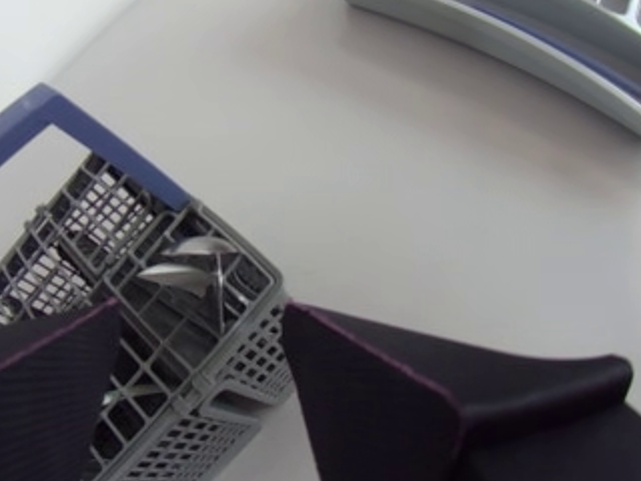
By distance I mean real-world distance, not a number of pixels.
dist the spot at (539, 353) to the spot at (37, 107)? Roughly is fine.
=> Estimated: 28 cm.
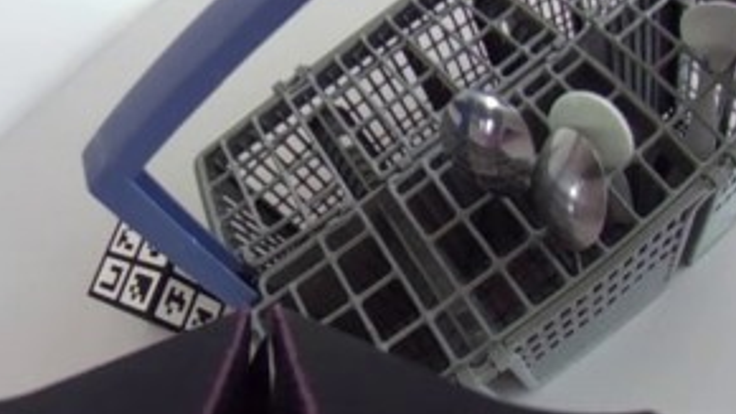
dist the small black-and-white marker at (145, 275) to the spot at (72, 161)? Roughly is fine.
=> Estimated: 25 cm.
